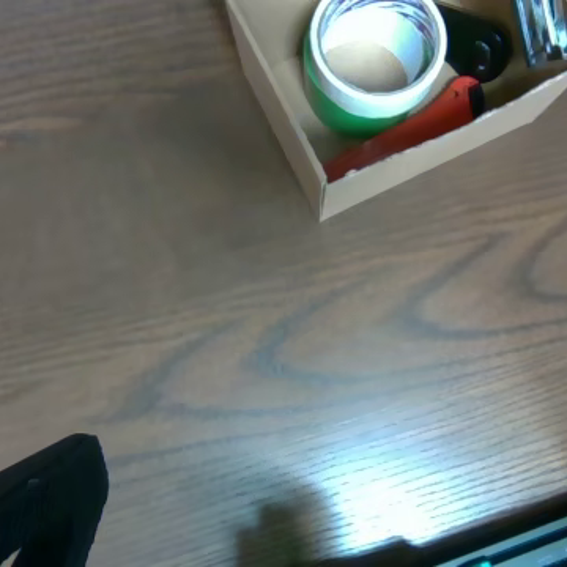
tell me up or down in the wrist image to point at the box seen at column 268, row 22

up

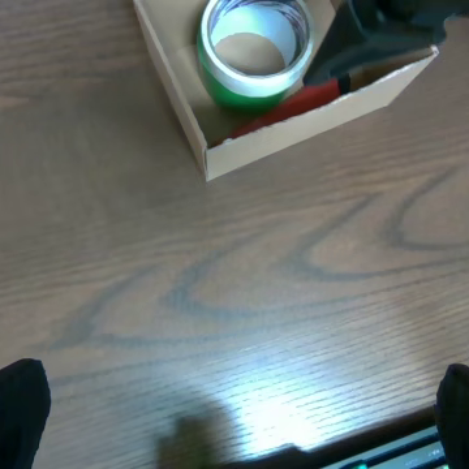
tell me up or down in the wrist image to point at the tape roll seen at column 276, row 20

up

